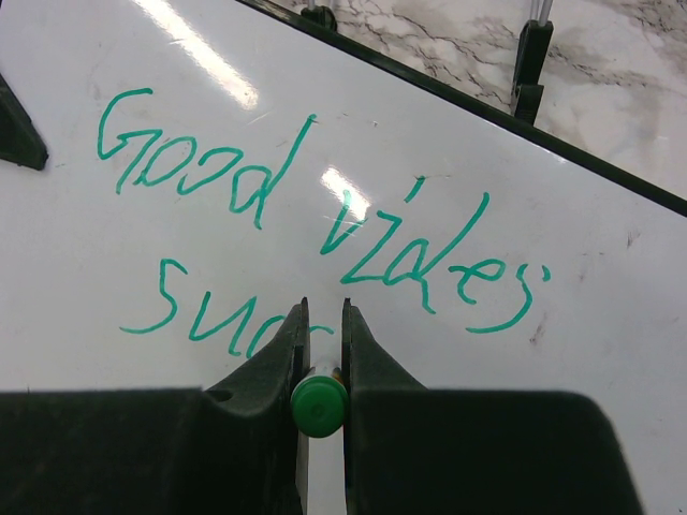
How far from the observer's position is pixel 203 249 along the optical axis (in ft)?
0.692

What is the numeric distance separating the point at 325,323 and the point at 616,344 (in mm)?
130

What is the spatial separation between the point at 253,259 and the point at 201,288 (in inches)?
1.29

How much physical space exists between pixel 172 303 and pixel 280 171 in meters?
0.090

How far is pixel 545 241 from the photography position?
18.3 cm

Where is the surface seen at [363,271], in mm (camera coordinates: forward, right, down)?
(197, 8, 6)

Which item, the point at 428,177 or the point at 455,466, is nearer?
the point at 455,466

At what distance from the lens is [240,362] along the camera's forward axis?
21.5 centimetres

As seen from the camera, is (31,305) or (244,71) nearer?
(244,71)

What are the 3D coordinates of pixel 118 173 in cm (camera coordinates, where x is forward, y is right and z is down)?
(20.7, -11.3, -4.3)

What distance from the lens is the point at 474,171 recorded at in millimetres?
183

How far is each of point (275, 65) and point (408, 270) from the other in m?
0.109

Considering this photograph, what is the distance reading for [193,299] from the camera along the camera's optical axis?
21.6 cm

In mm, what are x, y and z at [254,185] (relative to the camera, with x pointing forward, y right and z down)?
(199, -43, -35)

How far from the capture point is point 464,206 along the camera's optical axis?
0.610 feet

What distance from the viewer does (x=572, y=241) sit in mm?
182

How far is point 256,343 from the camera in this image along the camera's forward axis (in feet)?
0.692

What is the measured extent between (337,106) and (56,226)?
0.161 metres

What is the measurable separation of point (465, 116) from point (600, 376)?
0.129 m

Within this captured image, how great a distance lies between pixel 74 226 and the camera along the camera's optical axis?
0.219 m

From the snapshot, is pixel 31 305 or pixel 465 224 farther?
pixel 31 305

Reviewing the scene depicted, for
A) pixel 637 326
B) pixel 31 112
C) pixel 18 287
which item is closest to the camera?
pixel 637 326

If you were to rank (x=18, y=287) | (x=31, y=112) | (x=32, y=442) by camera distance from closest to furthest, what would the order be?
(x=32, y=442) < (x=31, y=112) < (x=18, y=287)
